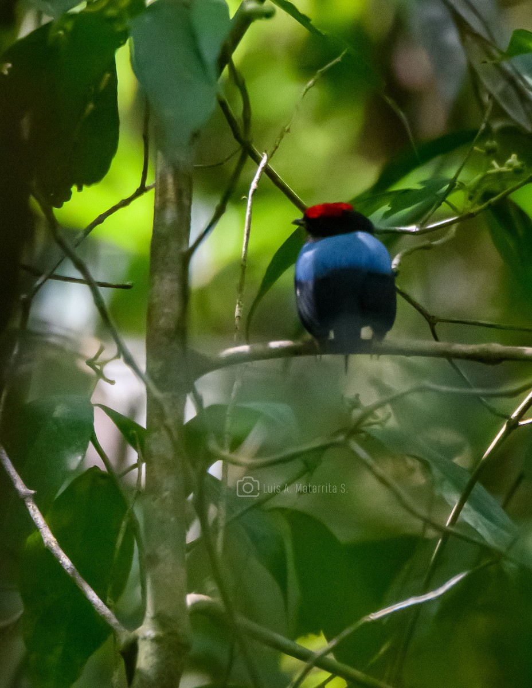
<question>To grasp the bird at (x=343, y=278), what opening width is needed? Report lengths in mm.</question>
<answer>Looks like 64 mm.</answer>
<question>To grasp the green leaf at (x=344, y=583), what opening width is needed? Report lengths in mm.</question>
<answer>Looks like 70 mm.</answer>
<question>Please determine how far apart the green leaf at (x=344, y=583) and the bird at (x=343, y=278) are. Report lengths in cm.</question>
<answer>About 19.7 cm apart.</answer>
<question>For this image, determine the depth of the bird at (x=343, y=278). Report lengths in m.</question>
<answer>That's 0.741 m.</answer>
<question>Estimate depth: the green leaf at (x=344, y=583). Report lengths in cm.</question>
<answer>The green leaf at (x=344, y=583) sits about 66.6 cm away.</answer>
